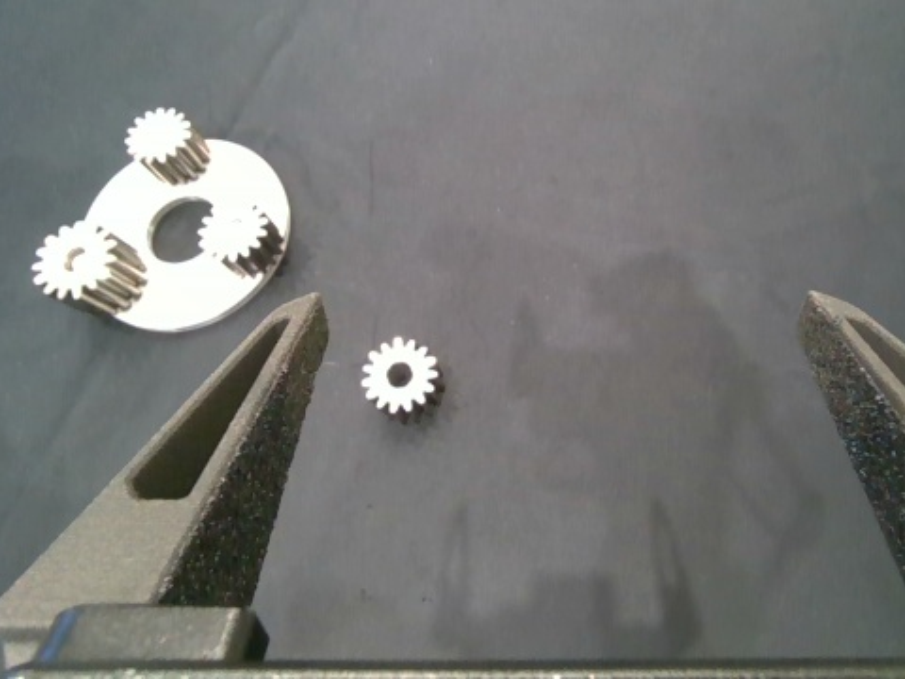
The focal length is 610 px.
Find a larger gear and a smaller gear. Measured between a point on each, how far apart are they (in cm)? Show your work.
Larger gear: at (89, 266), depth ≈ 35.4 cm
Smaller gear: at (404, 385), depth ≈ 35.0 cm
Gap in the image plane ≈ 19.7 cm
Depth gap = 35.4 − 35.0 = 0.4 cm
Straight-line distance = √(gap in the image plane² + depth gap²) = √(19.7² + 0.4²) = 19.7 cm
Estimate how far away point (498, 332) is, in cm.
36.6
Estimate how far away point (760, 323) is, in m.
0.36
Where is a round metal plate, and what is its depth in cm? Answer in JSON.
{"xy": [198, 291], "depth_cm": 37.9}
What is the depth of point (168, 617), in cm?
6.2
